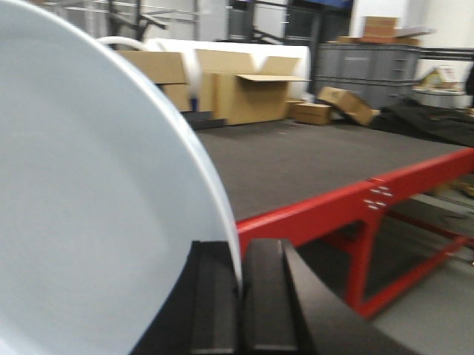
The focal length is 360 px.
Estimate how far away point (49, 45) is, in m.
0.12
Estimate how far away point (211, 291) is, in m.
0.09
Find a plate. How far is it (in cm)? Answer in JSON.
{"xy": [111, 184], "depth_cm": 14.2}
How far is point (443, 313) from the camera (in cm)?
168.3
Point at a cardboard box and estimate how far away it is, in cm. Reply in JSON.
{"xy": [313, 114], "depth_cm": 205.8}
